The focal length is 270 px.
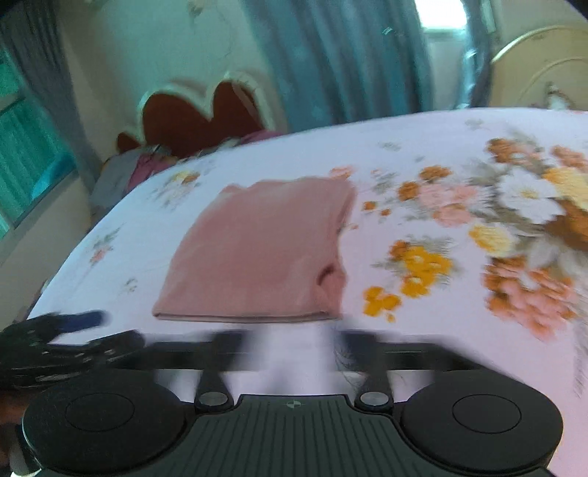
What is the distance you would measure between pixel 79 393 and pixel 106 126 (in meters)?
2.580

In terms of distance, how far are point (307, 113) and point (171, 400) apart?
1571 millimetres

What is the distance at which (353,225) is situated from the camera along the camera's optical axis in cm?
35.9

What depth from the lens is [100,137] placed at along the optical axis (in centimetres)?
172.3

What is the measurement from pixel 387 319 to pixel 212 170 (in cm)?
60.5

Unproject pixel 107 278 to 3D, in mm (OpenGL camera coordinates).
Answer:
(-370, -48, -453)

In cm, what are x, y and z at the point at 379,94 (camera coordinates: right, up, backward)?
(45.5, 84.6, -122.3)

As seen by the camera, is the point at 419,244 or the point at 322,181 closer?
the point at 419,244

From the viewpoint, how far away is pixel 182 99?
148.1 centimetres

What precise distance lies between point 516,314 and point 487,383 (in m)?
0.224

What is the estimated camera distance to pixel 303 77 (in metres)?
1.239

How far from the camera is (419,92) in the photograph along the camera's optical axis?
1.120 m

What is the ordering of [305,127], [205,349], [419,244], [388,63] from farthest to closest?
[305,127] → [388,63] → [419,244] → [205,349]

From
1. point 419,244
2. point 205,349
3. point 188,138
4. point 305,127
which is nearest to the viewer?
point 205,349

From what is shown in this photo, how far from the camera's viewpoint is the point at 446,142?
0.469 metres

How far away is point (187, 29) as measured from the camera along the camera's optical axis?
1.171m

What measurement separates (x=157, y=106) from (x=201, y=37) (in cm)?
58.2

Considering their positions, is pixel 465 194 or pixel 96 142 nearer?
pixel 465 194

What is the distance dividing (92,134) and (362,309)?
2.431 metres

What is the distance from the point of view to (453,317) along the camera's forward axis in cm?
22.8

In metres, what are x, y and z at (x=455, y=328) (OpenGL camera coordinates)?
(0.152, -0.070, -0.218)

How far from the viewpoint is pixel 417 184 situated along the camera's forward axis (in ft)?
1.283

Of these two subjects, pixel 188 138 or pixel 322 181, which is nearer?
pixel 322 181
